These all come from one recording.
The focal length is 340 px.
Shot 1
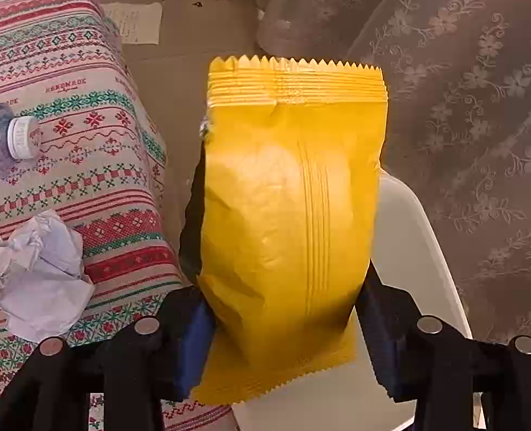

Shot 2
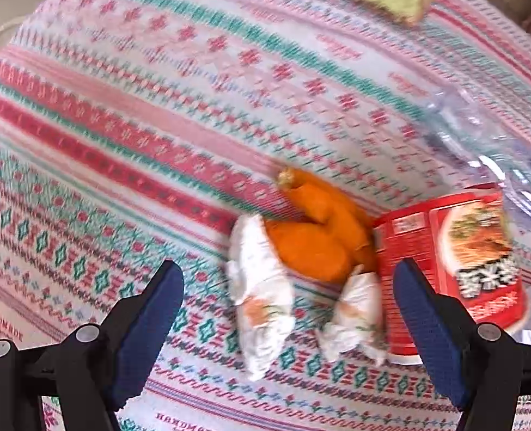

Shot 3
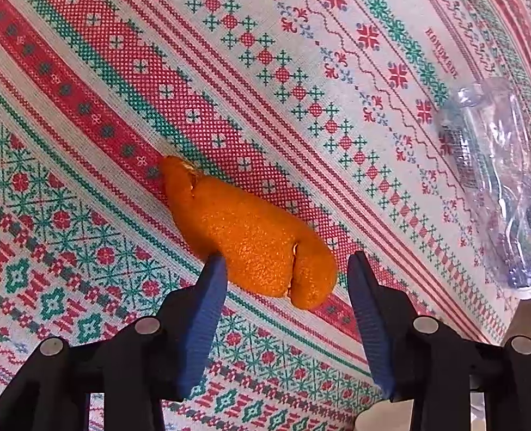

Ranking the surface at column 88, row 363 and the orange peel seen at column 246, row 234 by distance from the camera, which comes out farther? The orange peel seen at column 246, row 234 is further away.
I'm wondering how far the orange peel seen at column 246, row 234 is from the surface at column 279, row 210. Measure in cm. The distance is about 1.7 cm.
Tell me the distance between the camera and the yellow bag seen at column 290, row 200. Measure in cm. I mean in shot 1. Somewhere near 8.1 cm.
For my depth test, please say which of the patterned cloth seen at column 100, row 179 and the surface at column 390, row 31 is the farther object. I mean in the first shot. Looks like the surface at column 390, row 31.
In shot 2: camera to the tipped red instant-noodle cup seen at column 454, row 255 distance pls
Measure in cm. It's 15.1 cm away.
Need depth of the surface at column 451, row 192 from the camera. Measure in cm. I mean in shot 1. 39.5 cm.
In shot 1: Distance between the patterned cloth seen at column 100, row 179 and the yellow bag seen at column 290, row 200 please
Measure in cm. Approximately 19.8 cm.
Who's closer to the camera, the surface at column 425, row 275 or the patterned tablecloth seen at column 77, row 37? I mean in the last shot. Should be the patterned tablecloth seen at column 77, row 37.
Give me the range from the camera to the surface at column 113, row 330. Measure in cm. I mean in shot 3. 12.0 cm or so.
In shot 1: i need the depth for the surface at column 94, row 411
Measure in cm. 16.9 cm from the camera.
